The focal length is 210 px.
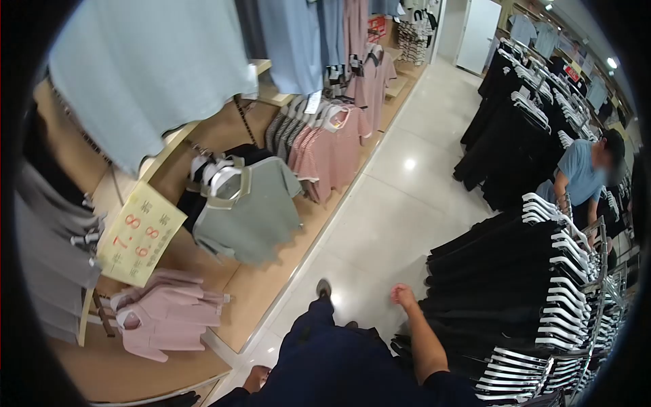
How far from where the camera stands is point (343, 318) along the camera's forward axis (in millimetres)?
1382

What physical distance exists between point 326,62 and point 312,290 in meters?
1.450

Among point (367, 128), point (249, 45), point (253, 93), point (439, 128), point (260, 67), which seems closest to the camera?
point (253, 93)

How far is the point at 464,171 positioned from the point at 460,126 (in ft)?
2.760

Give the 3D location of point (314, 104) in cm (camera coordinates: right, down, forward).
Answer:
(-6.2, -33.5, 68.6)

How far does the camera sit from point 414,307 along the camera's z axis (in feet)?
1.957

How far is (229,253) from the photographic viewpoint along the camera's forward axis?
0.808 m

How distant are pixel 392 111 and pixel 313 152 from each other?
67.40 inches

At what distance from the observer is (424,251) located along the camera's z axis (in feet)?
5.161

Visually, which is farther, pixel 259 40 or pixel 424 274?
pixel 424 274

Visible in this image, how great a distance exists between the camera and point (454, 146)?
79.70 inches

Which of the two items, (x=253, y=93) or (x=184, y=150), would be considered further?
(x=184, y=150)

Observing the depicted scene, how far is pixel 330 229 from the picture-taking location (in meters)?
1.679

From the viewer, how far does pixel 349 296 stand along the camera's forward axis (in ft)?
4.782

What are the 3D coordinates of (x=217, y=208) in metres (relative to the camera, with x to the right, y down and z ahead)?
(-0.397, 0.034, 0.647)

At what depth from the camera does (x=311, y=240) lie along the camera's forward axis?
1.609m

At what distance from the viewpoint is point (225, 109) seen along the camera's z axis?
76.1 cm

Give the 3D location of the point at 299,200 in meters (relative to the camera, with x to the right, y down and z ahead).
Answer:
(-0.253, 0.018, 1.645)

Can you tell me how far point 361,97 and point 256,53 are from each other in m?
0.753

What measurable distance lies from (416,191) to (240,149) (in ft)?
5.383

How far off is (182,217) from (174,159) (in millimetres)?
310

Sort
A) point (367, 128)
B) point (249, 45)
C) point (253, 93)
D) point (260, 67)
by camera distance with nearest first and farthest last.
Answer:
point (253, 93)
point (260, 67)
point (249, 45)
point (367, 128)

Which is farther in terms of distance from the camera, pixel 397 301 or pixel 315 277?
pixel 315 277
